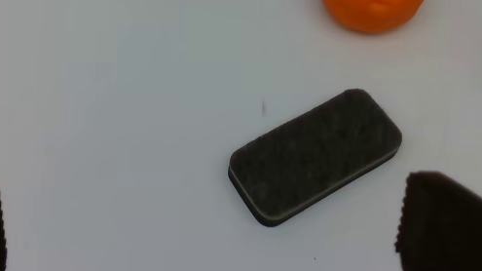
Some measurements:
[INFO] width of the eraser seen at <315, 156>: 5.2 cm.
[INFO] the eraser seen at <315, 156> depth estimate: 37.8 cm.
